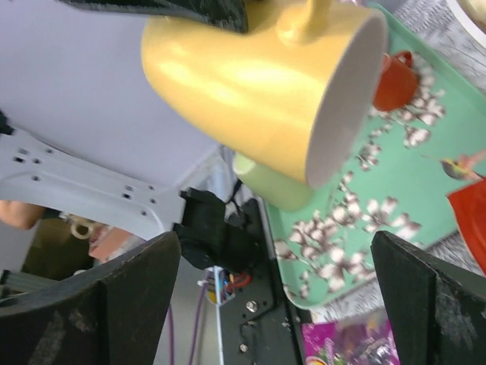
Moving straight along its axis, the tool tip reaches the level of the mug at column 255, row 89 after 3 cm.
